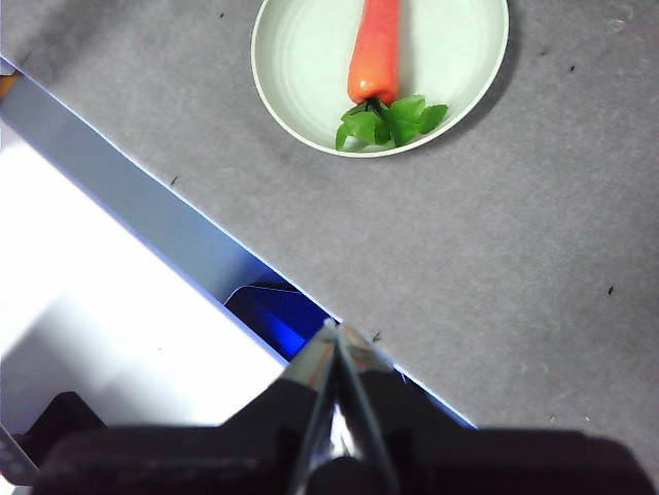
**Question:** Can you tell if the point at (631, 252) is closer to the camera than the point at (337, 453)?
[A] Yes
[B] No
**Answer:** B

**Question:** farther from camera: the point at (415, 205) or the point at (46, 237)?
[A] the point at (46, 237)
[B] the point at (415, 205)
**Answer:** A

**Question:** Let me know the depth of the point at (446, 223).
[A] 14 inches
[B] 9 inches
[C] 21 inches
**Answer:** A

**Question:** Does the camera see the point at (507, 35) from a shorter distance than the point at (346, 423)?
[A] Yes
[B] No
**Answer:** B

